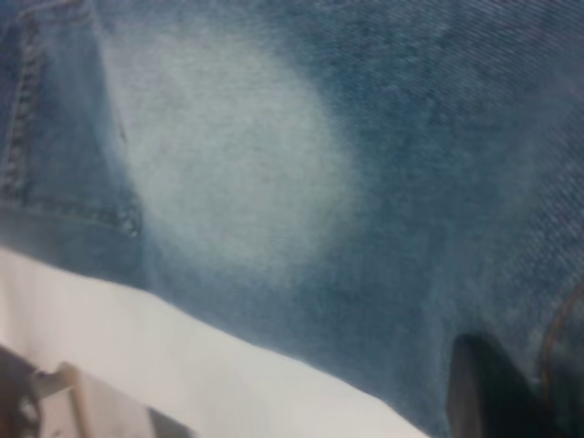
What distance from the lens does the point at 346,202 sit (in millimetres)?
172

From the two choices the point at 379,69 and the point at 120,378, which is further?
the point at 120,378

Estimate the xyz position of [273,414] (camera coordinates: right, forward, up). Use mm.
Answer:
(-6, 255, -87)

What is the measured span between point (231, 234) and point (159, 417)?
186 millimetres

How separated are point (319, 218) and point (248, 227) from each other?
1.33 inches

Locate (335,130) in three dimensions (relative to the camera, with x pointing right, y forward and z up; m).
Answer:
(0.015, 0.168, 0.029)

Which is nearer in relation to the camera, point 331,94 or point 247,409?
point 331,94

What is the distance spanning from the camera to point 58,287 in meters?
0.430

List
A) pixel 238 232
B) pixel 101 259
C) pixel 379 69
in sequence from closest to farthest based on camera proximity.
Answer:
pixel 379 69, pixel 238 232, pixel 101 259

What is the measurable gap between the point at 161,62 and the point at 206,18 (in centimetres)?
3.0

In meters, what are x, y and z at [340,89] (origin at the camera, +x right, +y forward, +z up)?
(0.016, 0.163, 0.039)

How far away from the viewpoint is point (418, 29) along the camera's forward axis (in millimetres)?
146

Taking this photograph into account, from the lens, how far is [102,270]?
28.4cm

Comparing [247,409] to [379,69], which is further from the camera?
[247,409]

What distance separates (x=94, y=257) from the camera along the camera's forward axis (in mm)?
287

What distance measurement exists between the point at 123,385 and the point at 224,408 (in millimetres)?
117

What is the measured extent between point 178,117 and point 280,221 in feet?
0.197

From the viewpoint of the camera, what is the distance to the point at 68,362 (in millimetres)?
448

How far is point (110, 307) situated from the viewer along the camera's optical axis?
0.364 m

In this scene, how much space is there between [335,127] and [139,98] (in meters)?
0.095

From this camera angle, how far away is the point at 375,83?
0.156 meters

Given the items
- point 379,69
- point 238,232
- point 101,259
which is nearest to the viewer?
point 379,69

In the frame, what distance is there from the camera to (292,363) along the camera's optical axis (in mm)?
235
